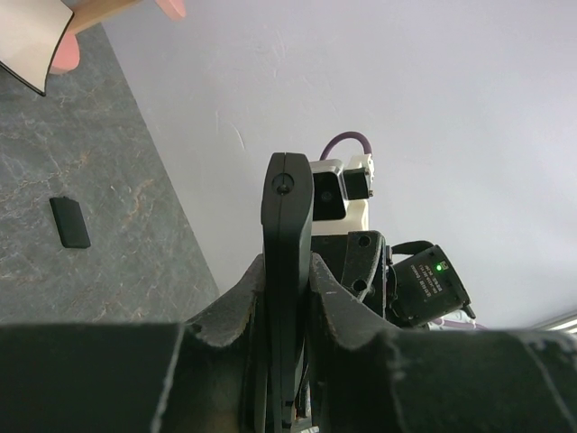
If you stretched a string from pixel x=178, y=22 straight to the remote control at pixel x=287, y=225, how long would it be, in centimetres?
80.5 cm.
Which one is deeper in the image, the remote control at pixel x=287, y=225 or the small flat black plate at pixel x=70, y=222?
The small flat black plate.
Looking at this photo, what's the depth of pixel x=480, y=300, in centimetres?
79.7 cm.
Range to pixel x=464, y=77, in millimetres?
733 mm.
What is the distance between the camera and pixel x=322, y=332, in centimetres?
7.8 cm.
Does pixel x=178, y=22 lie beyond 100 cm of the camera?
No.
